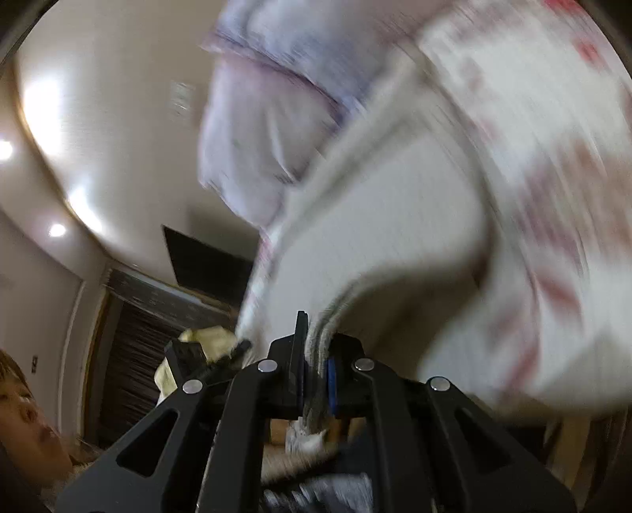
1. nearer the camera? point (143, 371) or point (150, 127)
point (150, 127)
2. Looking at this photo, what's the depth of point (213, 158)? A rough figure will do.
20 inches
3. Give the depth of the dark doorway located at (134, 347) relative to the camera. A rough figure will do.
89 inches
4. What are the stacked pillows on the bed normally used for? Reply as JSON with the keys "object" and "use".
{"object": "pillows", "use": "supporting the head while sleeping or resting"}
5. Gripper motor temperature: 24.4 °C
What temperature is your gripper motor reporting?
My gripper motor is reporting 24.4 °C.
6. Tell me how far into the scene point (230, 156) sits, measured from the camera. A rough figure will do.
19 inches
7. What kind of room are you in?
It looks like a bedroom.
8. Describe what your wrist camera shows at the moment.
The view is tilted and partly blurred, with black gripper jaws at the bottom holding the edge of a beige cloth. Behind it are a bed with floral bedding and stacked pale pillows, and a dark flat screen near the wall. Part of a person's face shows at the lower left, and bright lights shine overhead.
